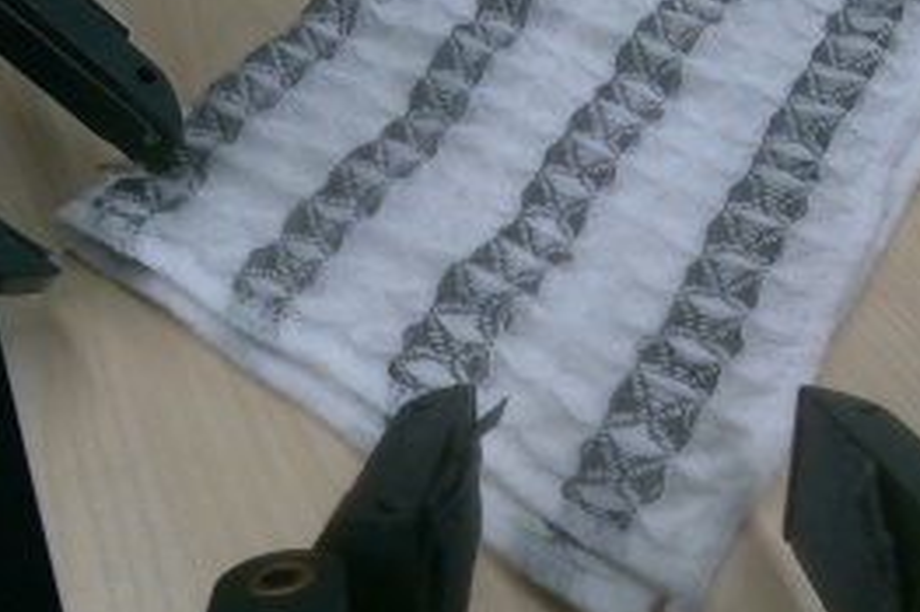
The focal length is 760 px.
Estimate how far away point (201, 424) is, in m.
0.13
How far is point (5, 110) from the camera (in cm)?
16.9
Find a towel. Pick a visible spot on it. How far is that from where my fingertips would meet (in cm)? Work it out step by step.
Where the fingertips would meet: pixel (625, 435), depth ≈ 11.2 cm
Towel: pixel (613, 197), depth ≈ 14.7 cm
Ahead = object depth − fingertip depth = 14.7 − 11.2 = 3.5 cm
Right of the fingertips ≈ 0.1 cm
Down from the fingertips ≈ -4.4 cm
Total distance = √(ahead² + right² + down²) = √(3.5² + 0.1² + (-4.4)²) = 5.6 cm
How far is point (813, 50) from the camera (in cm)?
16.1
